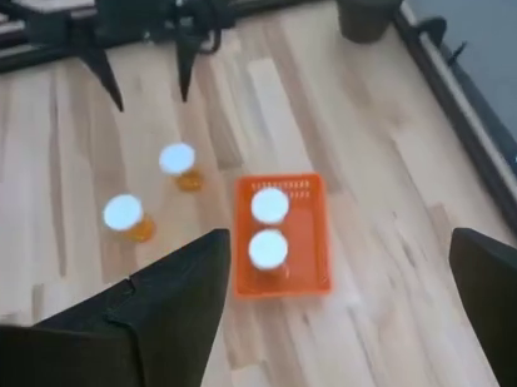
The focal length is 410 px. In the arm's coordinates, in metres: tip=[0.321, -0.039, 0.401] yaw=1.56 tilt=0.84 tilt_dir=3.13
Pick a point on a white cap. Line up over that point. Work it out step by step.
White cap: pixel (269, 244)
Spot straight below the gripper: (307, 351)
Error right in the image ≈ -0.046 m
Error up in the image ≈ 0.109 m
Image right, in the arm's axes = (cos(yaw), sin(yaw)) = (cos(1.56), sin(1.56)) = (0.011, 1.000)
Image up, in the arm's axes = (-sin(yaw), cos(yaw)) = (-1.000, 0.011)
Move = error right · image right + error up · image up = -0.046 · (0.011, 1.000) + 0.109 · (-1.000, 0.011) = (-0.110, -0.045) m
New position = tip + move = (0.321, -0.039) + (-0.110, -0.045) = (0.211, -0.084) m
Distance to move = √((-0.110)² + (-0.045)²) = 0.119 m
Lined up before the move (within 0.02 m)? 0.119 ≥ 0.02, so no
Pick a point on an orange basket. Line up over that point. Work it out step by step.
Orange basket: pixel (306, 279)
Spot straight below the gripper: (307, 351)
Error right in the image ≈ -0.003 m
Error up in the image ≈ 0.083 m
Image right, in the arm's axes = (cos(yaw), sin(yaw)) = (cos(1.56), sin(1.56)) = (0.011, 1.000)
Image up, in the arm's axes = (-sin(yaw), cos(yaw)) = (-1.000, 0.011)
Move = error right · image right + error up · image up = -0.003 · (0.011, 1.000) + 0.083 · (-1.000, 0.011) = (-0.083, -0.002) m
New position = tip + move = (0.321, -0.039) + (-0.083, -0.002) = (0.238, -0.041) m
Distance to move = √((-0.083)² + (-0.002)²) = 0.083 m
Lined up before the move (within 0.02 m)? 0.083 ≥ 0.02, so no
